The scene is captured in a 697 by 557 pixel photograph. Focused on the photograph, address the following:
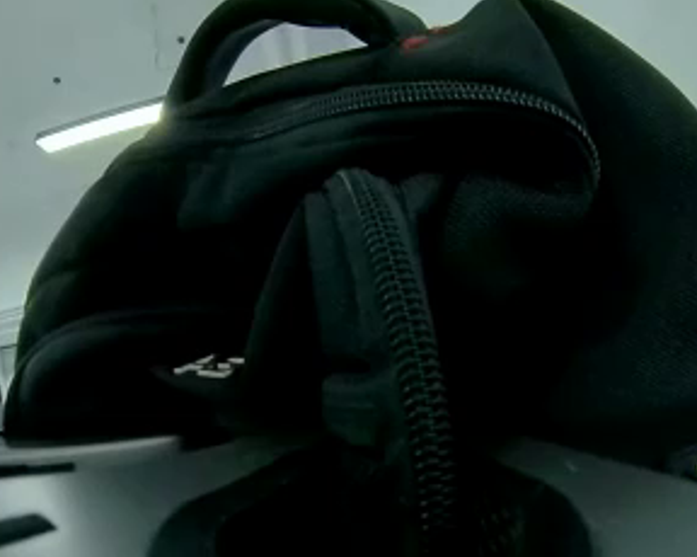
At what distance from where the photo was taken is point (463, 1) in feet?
2.054

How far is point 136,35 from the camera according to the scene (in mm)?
2016

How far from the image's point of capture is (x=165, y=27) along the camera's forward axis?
2.033 metres

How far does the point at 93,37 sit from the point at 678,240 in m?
3.029

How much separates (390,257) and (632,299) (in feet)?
0.266

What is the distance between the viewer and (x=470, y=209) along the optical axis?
0.093 metres

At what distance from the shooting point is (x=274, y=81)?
4.86 inches

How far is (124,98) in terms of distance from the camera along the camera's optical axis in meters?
2.521

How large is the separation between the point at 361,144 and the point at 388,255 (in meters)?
0.038

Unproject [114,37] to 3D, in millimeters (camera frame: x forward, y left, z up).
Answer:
(1974, 1617, 1567)

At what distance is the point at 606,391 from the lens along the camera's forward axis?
100mm

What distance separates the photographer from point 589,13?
13.52 inches

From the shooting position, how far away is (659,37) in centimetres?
26.3

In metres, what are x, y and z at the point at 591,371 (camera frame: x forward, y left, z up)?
(0.102, -0.077, -0.032)

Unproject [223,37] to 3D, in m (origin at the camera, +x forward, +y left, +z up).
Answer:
(0.143, 0.059, 0.107)
